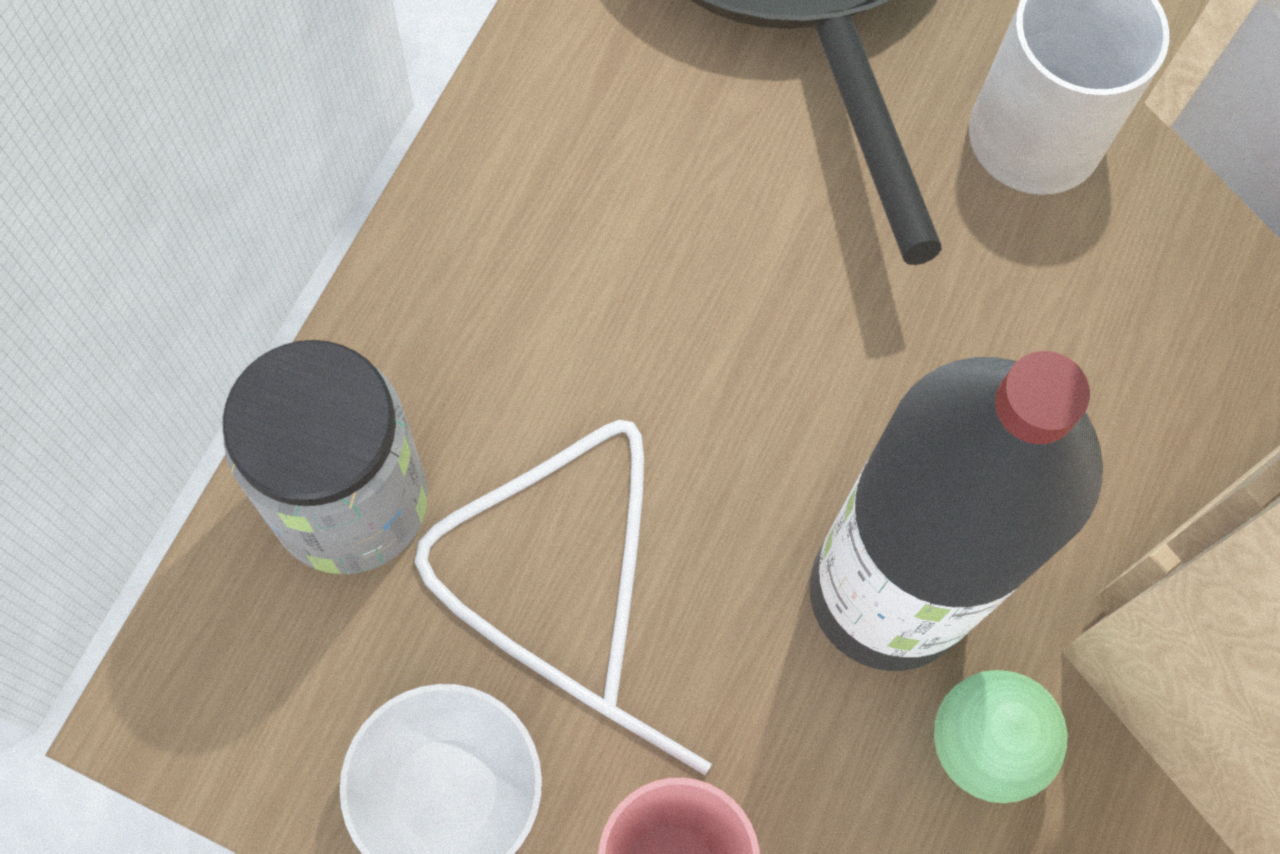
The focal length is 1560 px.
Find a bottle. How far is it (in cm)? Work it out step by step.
Position in the image: (957, 507)
Endpoints: (886, 428), (1024, 581)
Size in pixels = sqrt((1024 - 886)^2 + (581 - 428)^2) = 206 px
Actual size ≈ 8.7 cm
Distance = focal length * actual size / size in pixels = 1560 * 8.7 / 206 = 65.9 cm
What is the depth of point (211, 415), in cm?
163.3
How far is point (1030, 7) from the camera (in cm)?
87.1
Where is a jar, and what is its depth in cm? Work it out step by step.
Position in the image: (326, 455)
Endpoints: (254, 505), (401, 406)
Size in pixels = sqrt((401 - 254)^2 + (505 - 406)^2) = 177 px
Actual size ≈ 8.3 cm
Distance = focal length * actual size / size in pixels = 1560 * 8.3 / 177 = 73.2 cm
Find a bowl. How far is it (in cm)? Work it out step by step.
Position in the image: (441, 776)
Endpoints: (342, 769), (539, 769)
Size in pixels = 539 - 342 = 197 px
Actual size ≈ 9.8 cm
Distance = focal length * actual size / size in pixels = 1560 * 9.8 / 197 = 77.6 cm
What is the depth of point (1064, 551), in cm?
86.0
